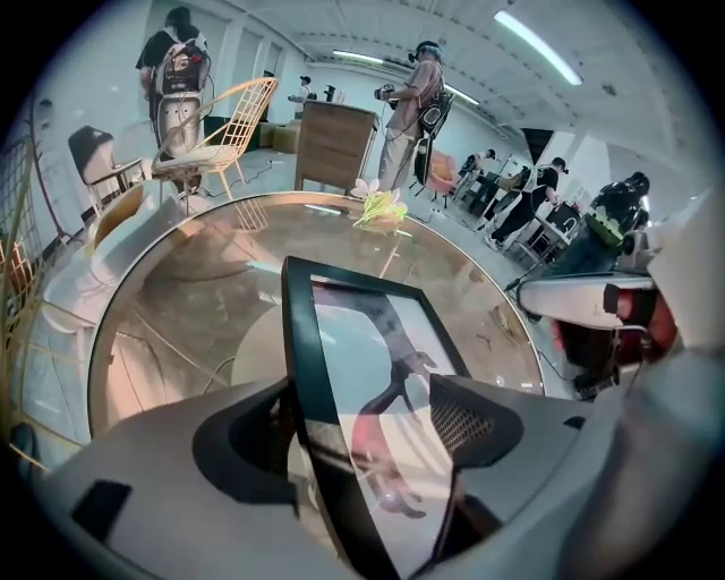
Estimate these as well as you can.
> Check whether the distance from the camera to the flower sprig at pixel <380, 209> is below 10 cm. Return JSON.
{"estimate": false}
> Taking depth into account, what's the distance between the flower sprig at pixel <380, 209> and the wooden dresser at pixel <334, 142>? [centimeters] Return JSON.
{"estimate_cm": 102.6}
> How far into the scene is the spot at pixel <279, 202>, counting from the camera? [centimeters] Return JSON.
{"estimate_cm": 29.5}
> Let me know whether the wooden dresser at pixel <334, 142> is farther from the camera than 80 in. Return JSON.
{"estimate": false}
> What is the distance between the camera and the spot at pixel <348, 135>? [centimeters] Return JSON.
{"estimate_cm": 86.3}
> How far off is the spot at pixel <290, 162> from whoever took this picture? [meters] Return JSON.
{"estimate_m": 2.027}
